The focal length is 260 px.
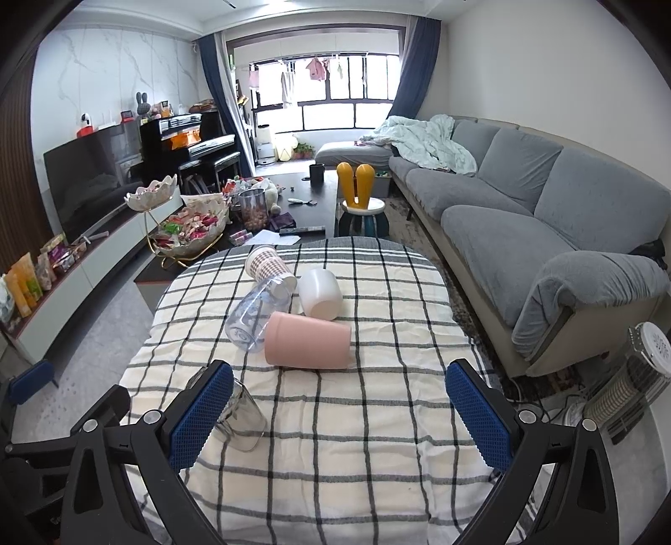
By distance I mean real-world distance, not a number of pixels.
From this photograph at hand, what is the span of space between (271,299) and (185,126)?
2.99 meters

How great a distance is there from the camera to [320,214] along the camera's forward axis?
101.2 centimetres

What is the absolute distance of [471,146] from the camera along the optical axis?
1754 mm

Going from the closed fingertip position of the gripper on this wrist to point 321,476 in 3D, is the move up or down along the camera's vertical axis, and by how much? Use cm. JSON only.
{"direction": "down", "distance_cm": 16.9}

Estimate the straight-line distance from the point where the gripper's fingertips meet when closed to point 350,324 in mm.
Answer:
286

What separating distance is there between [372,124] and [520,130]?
135.64 inches

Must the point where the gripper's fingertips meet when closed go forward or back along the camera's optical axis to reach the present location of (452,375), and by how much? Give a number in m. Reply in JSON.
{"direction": "back", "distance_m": 0.031}

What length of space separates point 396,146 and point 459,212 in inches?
56.07

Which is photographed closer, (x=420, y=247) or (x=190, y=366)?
(x=190, y=366)

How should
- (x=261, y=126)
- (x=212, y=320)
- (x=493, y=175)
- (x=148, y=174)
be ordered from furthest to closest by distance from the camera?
(x=261, y=126)
(x=148, y=174)
(x=493, y=175)
(x=212, y=320)

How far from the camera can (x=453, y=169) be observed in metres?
1.70

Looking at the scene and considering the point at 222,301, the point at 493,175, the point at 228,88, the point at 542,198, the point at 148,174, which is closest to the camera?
the point at 222,301

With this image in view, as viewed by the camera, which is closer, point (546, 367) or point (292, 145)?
point (546, 367)

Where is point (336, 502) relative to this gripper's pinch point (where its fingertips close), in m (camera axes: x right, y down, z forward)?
(-0.005, 0.189, 0.074)

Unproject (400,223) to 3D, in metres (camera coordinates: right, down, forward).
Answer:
(0.455, -0.489, 1.860)

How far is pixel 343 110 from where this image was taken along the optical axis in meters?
3.95

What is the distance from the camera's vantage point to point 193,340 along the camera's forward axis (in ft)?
1.26

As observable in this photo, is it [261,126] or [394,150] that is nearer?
[394,150]

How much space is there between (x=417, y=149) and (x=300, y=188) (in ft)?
4.07

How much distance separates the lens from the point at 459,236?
3.116 ft

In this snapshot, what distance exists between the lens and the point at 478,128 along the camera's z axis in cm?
169.8

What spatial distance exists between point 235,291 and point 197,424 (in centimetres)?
44.7

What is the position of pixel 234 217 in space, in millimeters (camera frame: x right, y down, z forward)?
(-428, -289, 963)

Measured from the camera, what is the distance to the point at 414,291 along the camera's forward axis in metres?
0.47

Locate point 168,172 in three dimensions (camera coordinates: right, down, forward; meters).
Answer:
(-1.660, -1.125, 1.927)

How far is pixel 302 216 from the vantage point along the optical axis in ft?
3.31

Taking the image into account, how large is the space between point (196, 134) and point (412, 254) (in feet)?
8.55
